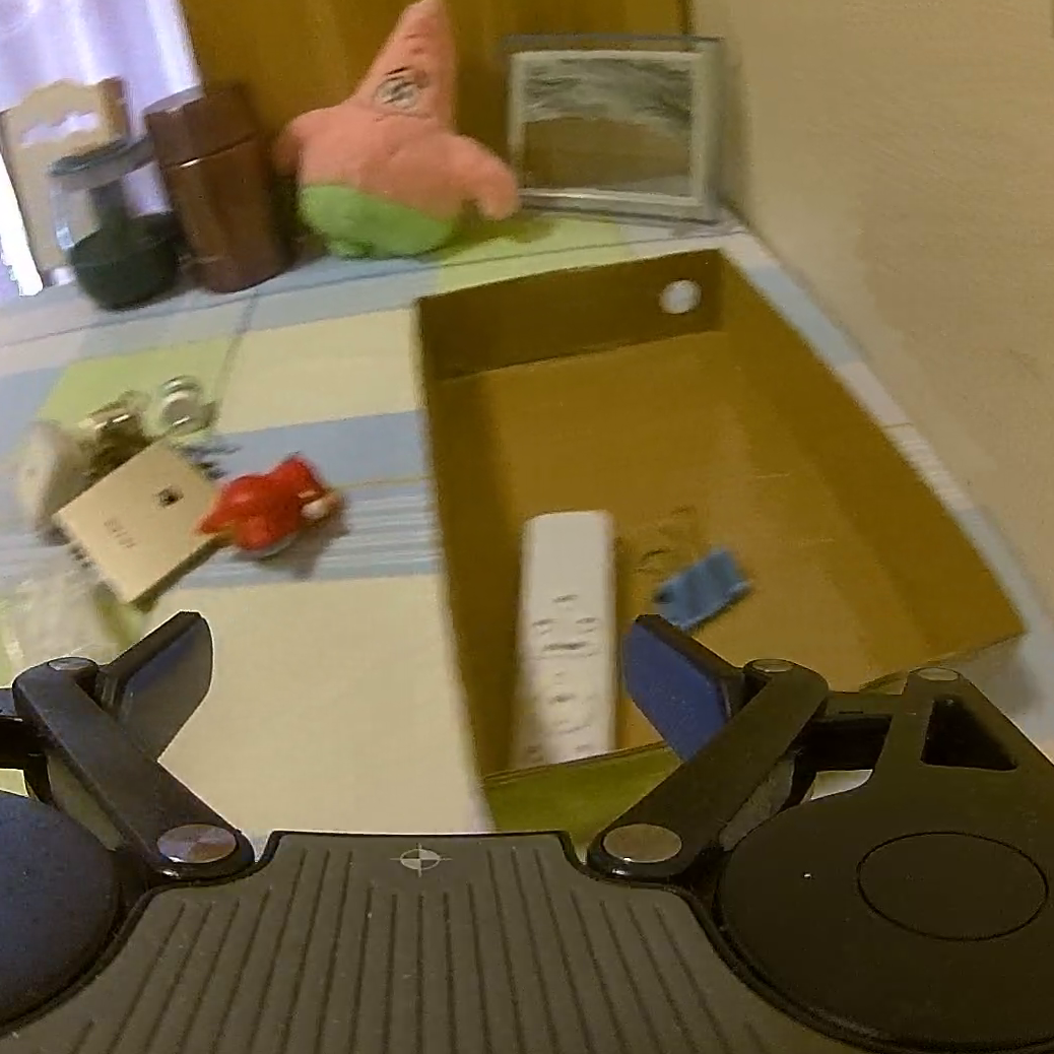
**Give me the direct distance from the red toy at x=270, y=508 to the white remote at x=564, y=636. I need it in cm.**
16.8 centimeters

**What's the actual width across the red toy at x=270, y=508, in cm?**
4.3 centimeters

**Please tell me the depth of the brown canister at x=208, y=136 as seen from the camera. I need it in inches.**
25.0 inches

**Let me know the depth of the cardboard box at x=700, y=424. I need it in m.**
0.432 meters

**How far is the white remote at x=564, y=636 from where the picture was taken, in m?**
0.312 meters

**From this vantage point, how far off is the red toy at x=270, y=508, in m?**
0.393 meters

